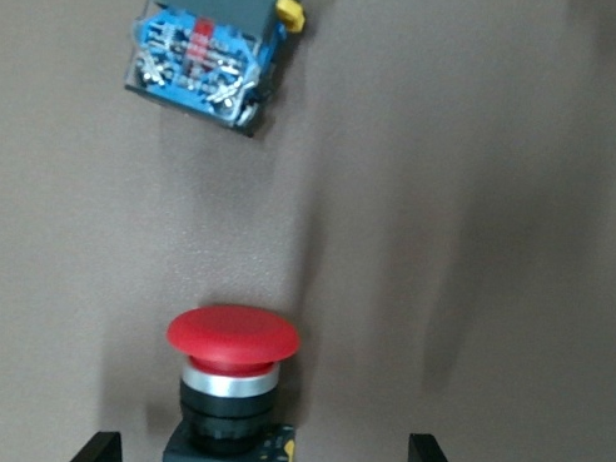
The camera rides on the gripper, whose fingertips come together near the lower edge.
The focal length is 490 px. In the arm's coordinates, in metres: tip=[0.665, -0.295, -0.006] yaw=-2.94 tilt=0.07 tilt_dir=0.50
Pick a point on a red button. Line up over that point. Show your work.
Red button: at (227, 339)
Where the gripper would land: (266, 444)
Gap right in the image: about -0.005 m
Gap up in the image: about 0.045 m
Image right, in the arm's axes = (cos(yaw), sin(yaw)) = (cos(-2.94), sin(-2.94)) = (-0.980, -0.200)
Image up, in the arm's axes = (-sin(yaw), cos(yaw)) = (0.200, -0.980)
Move = gap right * image right + gap up * image up = -0.005 * (-0.980, -0.200) + 0.045 * (0.200, -0.980) = (0.014, -0.043) m
New position = tip + move = (0.665, -0.295) + (0.014, -0.043) = (0.679, -0.338) m
Length of the move = sqrt(0.014^2 + (-0.043)^2) = 0.045 m
Already lined up (within 0.02 m)? 0.045 >= 0.02, so no
